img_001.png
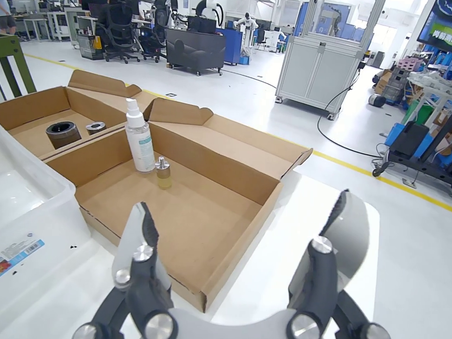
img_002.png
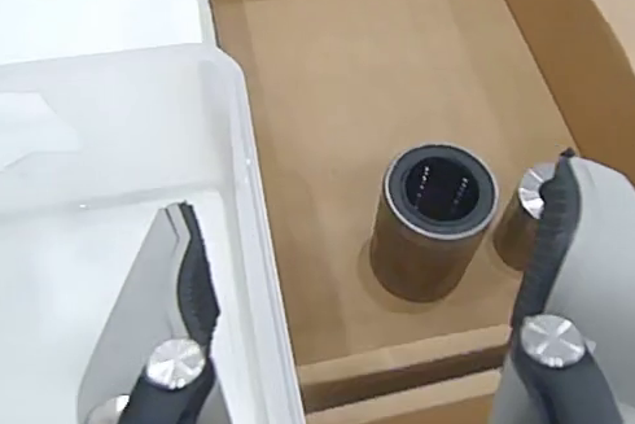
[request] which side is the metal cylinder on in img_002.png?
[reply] right
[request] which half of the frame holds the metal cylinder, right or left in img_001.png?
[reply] left
